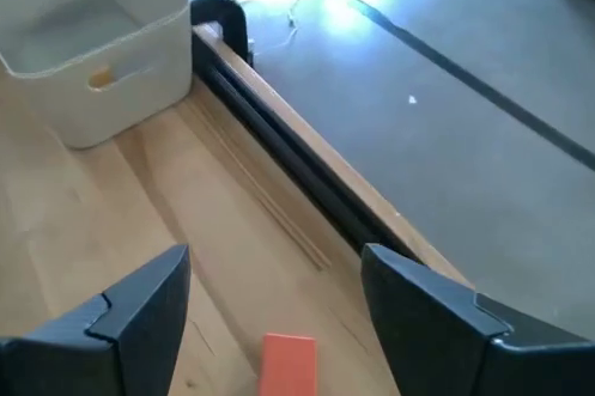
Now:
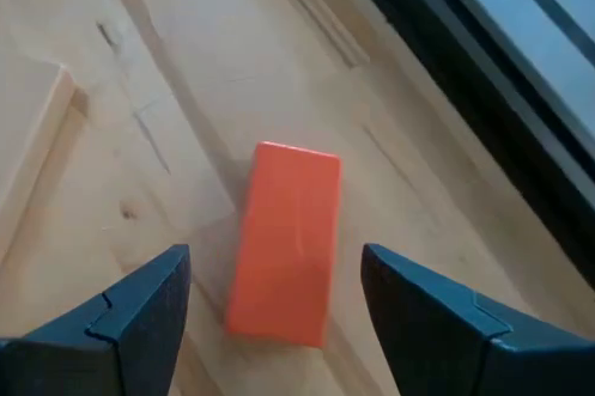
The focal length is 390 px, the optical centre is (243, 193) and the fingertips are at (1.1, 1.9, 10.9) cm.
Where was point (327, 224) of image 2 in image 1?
[310, 386]
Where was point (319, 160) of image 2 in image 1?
[302, 343]
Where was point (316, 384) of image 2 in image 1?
out of view
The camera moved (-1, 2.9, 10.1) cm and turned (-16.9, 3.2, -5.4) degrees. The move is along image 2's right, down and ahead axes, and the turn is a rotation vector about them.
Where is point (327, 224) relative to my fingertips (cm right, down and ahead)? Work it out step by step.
Match in image 1: (310, 386)
Lens distortion: small
Corrected for the turn = (310, 386) rotated by (16.9, -3.2, 5.4) degrees = (271, 261)
Shift in x = 271 - 327 = -56 px
Pixels from centre = 271 - 243 = 28 px
Depth = (focal length * move right - pixels from centre * move ahead) / shift = (390 * (-1) - 28 * 10.1) / (-56) = (-390 - 282.8) / (-56) = -672.8 / (-56) = 12.0 cm
Right of the camera = (x - centre x) * depth / focal length = (327 - 243) * 12.0 / 390 = 2.6 cm
Down from the camera = (y - centre y) * depth / focal length = (224 - 193) * 12.0 / 390 = 1.0 cm
Offset = (right, down, depth) - fingertips = (2.6, 1.0, 12.0) - (1.1, 1.9, 10.9) = (1.5, -0.9, 1.1) cm
Is that point where the fingertips would close? maybe
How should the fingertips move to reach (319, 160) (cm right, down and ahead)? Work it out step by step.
Match in image 1: (302, 343)
Lens distortion: small
Corrected for the turn = (302, 343) rotated by (16.9, -3.2, 5.4) degrees = (269, 224)
Shift in y = 224 - 160 = 64 px
Pixels from centre = 224 - 193 = 31 px
Depth = (focal length * move down - pixels from centre * move ahead) / shift = (390 * 2.9 - 31 * 10.1) / 64 = (1131 - 313.1) / 64 = 817.9 / 64 = 12.8 cm
Right of the camera = (x - centre x) * depth / focal length = (319 - 243) * 12.8 / 390 = 2.5 cm
Down from the camera = (y - centre y) * depth / focal length = (160 - 193) * 12.8 / 390 = -1.1 cm
Offset = (right, down, depth) - fingertips = (2.5, -1.1, 12.8) - (1.1, 1.9, 10.9) = (1.4, -3.0, 1.9) cm
Is that point where the fingertips would close? no
